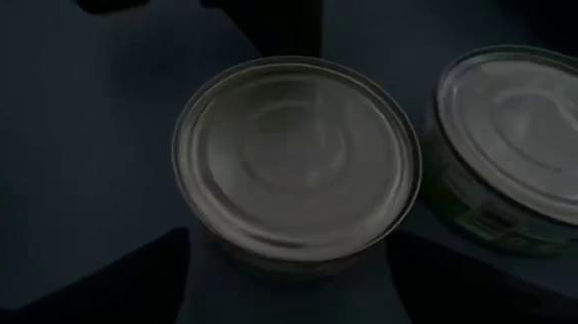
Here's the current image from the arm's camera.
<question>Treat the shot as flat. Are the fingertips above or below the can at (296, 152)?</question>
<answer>below</answer>
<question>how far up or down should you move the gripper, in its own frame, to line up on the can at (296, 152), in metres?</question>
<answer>0.03 meters up</answer>
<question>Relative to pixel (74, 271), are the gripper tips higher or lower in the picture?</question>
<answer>higher</answer>
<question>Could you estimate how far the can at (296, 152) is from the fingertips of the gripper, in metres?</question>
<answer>0.03 meters</answer>
